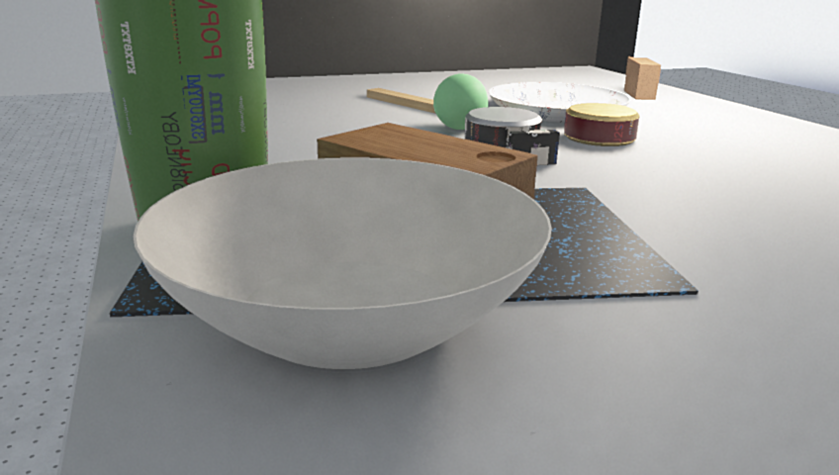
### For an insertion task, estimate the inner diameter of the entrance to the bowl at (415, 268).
0.215 meters

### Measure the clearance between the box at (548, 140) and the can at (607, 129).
0.088 meters

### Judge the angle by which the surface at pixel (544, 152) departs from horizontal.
90°

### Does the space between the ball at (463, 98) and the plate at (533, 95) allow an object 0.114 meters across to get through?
No

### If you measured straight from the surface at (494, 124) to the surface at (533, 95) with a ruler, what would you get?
0.319 meters

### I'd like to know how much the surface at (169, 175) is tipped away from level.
87°

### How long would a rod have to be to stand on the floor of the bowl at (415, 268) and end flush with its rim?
0.058 meters

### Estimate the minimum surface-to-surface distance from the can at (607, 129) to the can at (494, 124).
0.042 meters

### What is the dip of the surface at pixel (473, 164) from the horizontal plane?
1°

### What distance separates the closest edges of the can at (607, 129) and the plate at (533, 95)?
0.012 meters

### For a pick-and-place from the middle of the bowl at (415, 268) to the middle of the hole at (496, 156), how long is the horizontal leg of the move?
0.172 meters

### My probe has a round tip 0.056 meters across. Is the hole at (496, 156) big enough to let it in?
No

